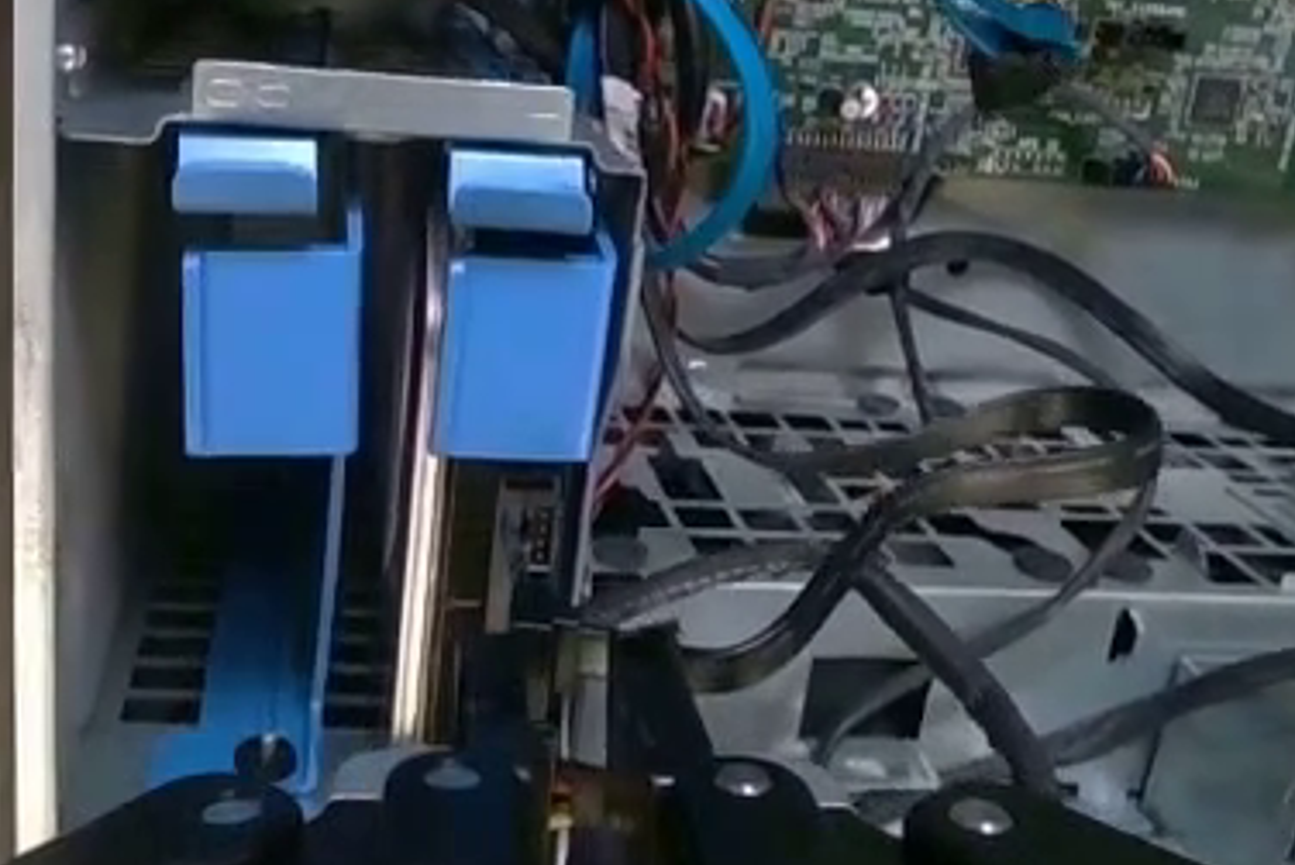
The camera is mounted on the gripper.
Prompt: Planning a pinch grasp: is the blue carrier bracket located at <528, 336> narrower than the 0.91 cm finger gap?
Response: no

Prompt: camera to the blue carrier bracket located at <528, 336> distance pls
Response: 167 mm

